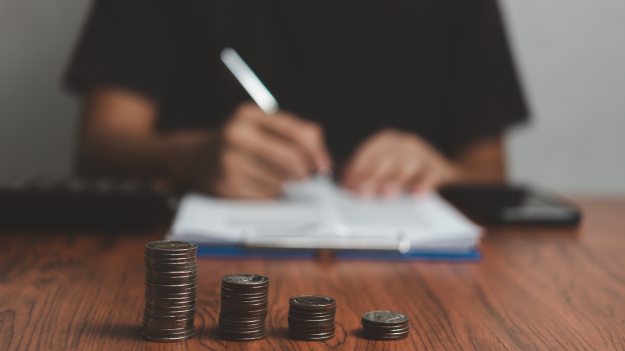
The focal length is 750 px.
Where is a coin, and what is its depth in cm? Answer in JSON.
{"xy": [168, 255], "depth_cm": 33.5}
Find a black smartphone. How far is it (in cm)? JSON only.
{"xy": [511, 205], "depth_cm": 60.4}
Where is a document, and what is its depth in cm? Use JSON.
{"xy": [328, 221], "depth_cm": 51.0}
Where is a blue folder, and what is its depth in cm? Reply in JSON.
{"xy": [337, 255], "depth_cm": 47.6}
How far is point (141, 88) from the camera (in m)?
0.863
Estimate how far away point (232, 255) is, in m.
0.467
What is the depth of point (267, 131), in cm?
64.6
